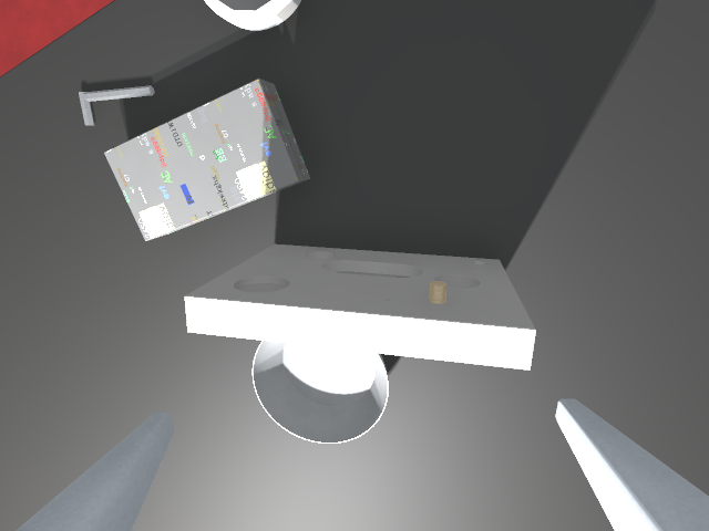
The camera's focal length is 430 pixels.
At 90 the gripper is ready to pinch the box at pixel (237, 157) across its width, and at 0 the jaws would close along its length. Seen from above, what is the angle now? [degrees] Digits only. 19
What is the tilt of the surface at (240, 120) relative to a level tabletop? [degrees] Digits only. 0
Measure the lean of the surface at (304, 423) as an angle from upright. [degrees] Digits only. 21
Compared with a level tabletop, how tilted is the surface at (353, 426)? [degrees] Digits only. 71
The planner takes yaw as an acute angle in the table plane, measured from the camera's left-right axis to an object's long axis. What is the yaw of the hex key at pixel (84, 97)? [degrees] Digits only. 3
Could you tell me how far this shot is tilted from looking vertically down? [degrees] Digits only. 19
